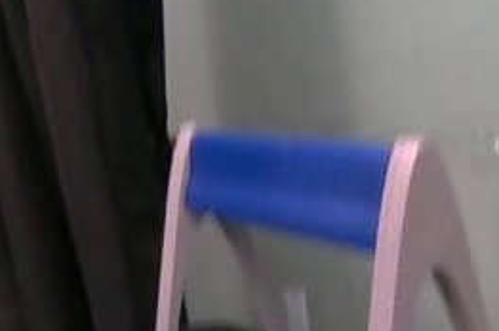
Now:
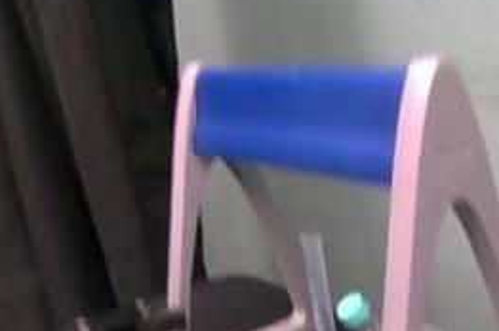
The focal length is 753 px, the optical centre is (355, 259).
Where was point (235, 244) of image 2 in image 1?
[217, 292]
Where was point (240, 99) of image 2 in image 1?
[234, 162]
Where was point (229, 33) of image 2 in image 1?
[218, 85]
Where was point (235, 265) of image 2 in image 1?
[216, 312]
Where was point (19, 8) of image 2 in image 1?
[17, 57]
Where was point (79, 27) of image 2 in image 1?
[75, 79]
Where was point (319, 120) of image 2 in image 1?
[308, 188]
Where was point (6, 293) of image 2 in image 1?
out of view
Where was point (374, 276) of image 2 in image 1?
out of view
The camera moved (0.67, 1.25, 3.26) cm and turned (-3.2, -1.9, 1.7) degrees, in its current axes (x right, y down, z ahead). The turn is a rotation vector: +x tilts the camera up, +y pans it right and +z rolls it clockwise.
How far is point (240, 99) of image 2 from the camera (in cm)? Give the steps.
Match in image 1: (234, 162)
Lens distortion: small
Corrected for the turn = (234, 162) rotated by (3.2, 1.9, -1.7) degrees = (255, 123)
Disparity in y = 123 - 99 = 24 px
Pixels from centre = 123 - 259 = -136 px
Depth = (focal length · move down - pixels from centre · move ahead) / disparity = (753 · 1.25 - (-136) · 3.26) / 24 = (941.25 - (-443.36)) / 24 = 1384.61 / 24 = 57.7 cm
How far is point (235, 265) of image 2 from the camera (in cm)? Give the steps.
Match in image 1: (216, 312)
Lens distortion: small
Corrected for the turn = (216, 312) rotated by (3.2, 1.9, -1.7) degrees = (243, 273)
Disparity in x = 243 - 235 = 8 px, too small to triangulate
Estimated depth ≈ 159.3 cm
